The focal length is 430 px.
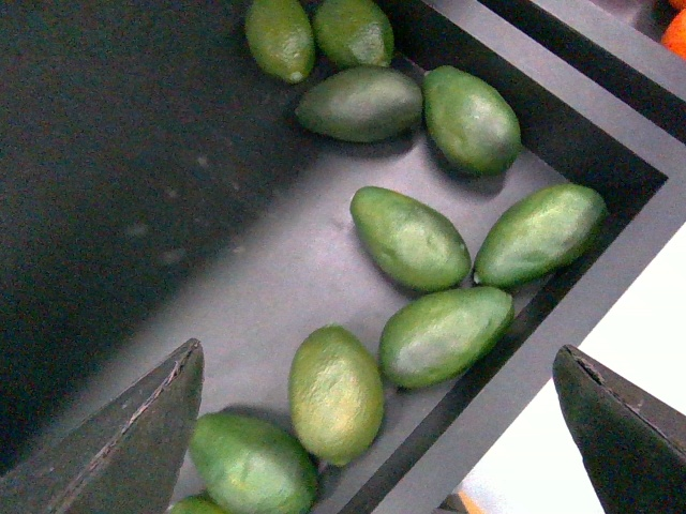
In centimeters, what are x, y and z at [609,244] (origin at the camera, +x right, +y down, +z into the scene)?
(16.5, -1.1, 26.2)

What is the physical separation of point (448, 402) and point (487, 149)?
18.0 centimetres

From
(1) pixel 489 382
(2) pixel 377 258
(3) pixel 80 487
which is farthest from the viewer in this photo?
(2) pixel 377 258

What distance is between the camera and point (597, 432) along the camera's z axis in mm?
85

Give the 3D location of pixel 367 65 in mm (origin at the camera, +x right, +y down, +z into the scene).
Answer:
(19, -154, 333)

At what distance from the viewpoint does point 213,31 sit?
1.322ft

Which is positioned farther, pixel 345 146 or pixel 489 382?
pixel 345 146

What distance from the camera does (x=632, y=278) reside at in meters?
0.254

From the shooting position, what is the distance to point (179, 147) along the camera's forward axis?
379 mm

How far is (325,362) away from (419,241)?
0.334 ft

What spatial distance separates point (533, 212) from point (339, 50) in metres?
0.200

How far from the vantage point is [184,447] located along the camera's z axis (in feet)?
0.299

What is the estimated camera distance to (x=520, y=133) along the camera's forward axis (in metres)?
0.340

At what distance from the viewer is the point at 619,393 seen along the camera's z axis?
8.0 cm

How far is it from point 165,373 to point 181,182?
32.0cm

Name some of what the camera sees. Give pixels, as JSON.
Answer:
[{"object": "dark bin", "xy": [557, 337]}]

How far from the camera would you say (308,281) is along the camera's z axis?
0.342 m
